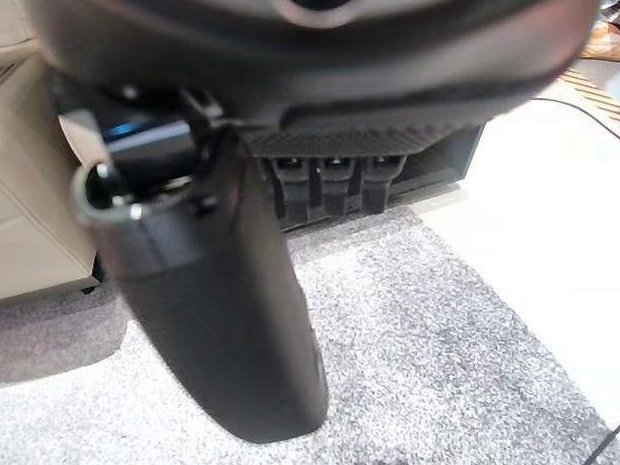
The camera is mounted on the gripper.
(1) How far is the spot at 545,235 from where the picture was taken? No need to be exact.
Solution: Approximately 594 millimeters
(2) How far is the spot at 14,99 from where the picture was taken? No need to be exact.
Solution: Approximately 408 millimeters
(3) How far is the spot at 407,327 from where the picture was taken? No need to be exact.
Solution: Approximately 484 millimeters
(4) How far is the spot at 96,410 from where the picture was taken? No need to be exact.
Solution: Approximately 427 millimeters
(5) How far is the spot at 314,235 from where the picture was taken? No need to be exact.
Solution: Approximately 634 millimeters
